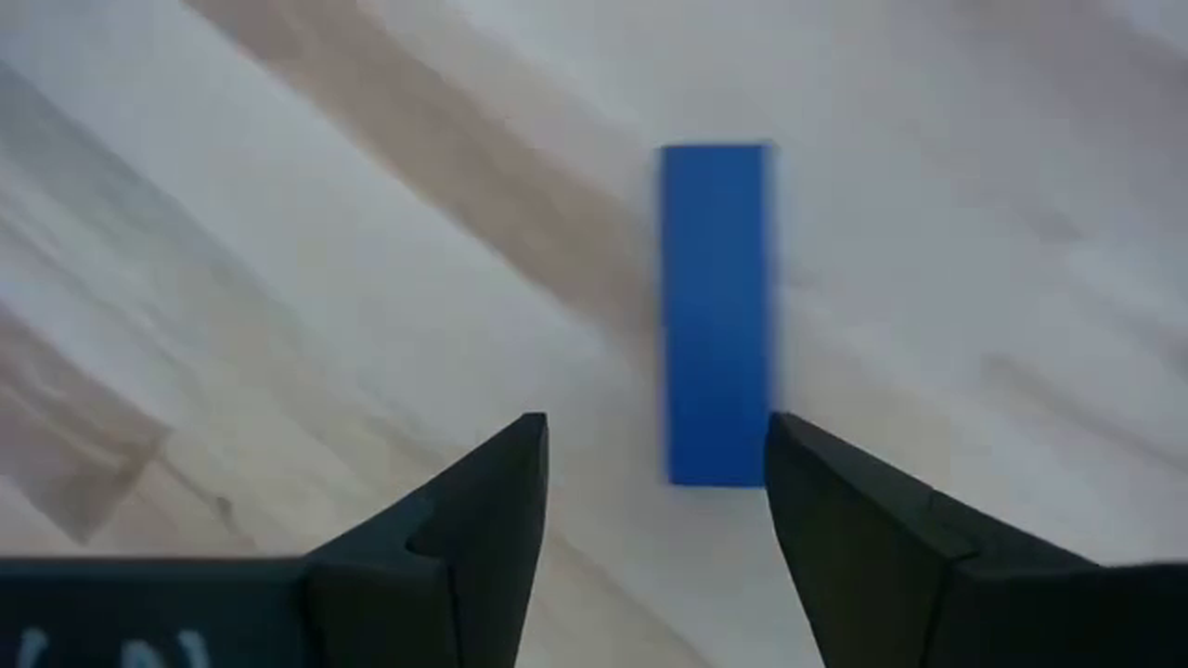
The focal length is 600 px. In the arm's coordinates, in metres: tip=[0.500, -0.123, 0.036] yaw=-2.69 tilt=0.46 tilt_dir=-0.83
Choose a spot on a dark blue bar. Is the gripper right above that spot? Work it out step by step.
Dark blue bar: pixel (717, 312)
Spot straight below the gripper: (663, 431)
Offset right in the picture: about 0.012 m
Offset up in the picture: about 0.025 m
Picture right, in the arm's axes = (cos(yaw), sin(yaw)) = (cos(-2.69), sin(-2.69)) = (-0.900, -0.436)
Picture up, in the arm's axes = (-sin(yaw), cos(yaw)) = (0.436, -0.900)
Move = offset right * picture right + offset up * picture up = 0.012 * (-0.900, -0.436) + 0.025 * (0.436, -0.900) = (0.000, -0.028) m
Target = tip + move = (0.500, -0.123) + (0.000, -0.028) = (0.500, -0.151) m
Length of the move = sqrt(0.000^2 + (-0.028)^2) = 0.028 m
Lined up (within 0.02 m)? 0.028 >= 0.02, so no
